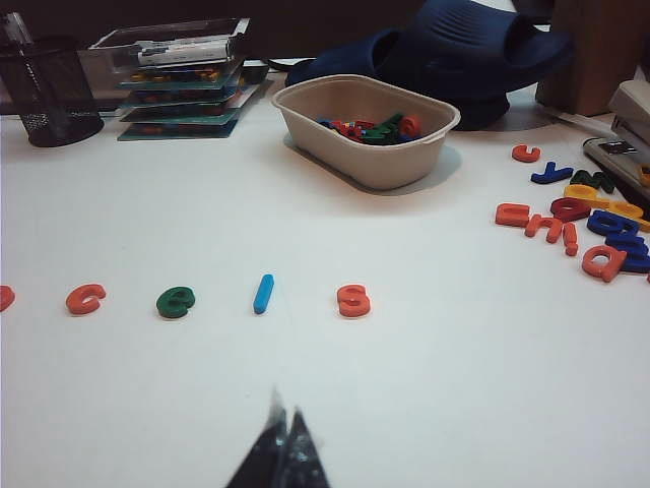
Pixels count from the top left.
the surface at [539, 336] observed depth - 262mm.
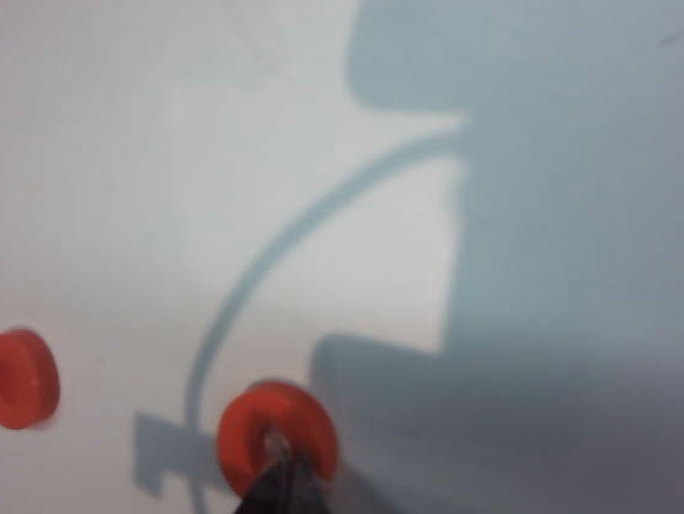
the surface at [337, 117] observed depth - 96mm.
